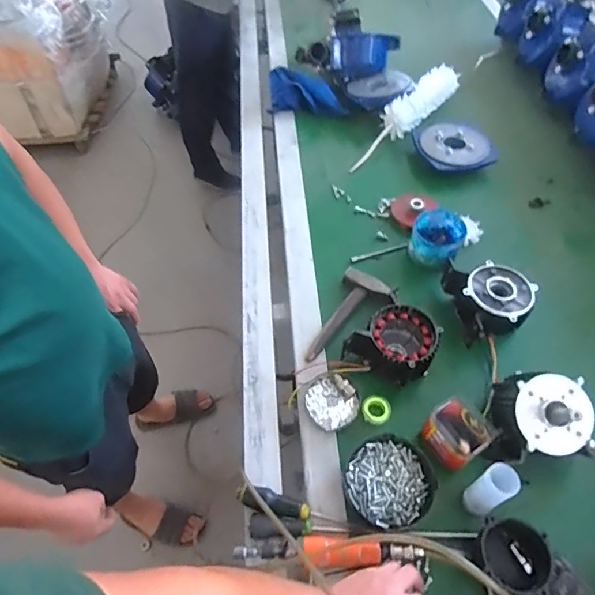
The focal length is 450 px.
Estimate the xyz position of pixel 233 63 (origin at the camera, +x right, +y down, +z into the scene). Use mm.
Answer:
(-280, -1026, 1968)

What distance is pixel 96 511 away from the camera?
0.726m

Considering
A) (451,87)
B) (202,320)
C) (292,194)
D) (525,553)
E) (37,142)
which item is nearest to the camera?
(525,553)

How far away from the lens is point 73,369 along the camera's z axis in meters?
0.666

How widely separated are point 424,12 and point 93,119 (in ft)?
6.047

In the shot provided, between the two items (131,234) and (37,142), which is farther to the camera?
(37,142)

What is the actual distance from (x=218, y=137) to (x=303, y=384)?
1.644 metres

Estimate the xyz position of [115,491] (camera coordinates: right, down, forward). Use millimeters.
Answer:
(-424, 452, 1044)

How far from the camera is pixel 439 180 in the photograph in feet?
4.274

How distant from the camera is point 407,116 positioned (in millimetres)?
1299

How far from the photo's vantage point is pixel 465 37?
2.030 meters

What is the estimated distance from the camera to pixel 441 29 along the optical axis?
2.055 m

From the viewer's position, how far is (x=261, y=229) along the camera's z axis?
1124 millimetres

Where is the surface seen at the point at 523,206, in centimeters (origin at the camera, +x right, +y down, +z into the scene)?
(62.0, -25.1, 123.2)

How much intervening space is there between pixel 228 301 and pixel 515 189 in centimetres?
129.8

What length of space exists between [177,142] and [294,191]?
1269 millimetres

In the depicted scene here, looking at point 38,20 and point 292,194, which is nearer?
point 292,194

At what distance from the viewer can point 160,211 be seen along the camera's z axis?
7.147ft

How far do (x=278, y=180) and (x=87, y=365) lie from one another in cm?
73.4

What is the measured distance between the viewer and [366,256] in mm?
1054

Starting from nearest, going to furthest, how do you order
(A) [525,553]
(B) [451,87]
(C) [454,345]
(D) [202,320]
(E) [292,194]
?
(A) [525,553]
(C) [454,345]
(E) [292,194]
(B) [451,87]
(D) [202,320]

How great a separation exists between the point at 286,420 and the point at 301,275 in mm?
688

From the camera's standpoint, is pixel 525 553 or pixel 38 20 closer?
pixel 525 553
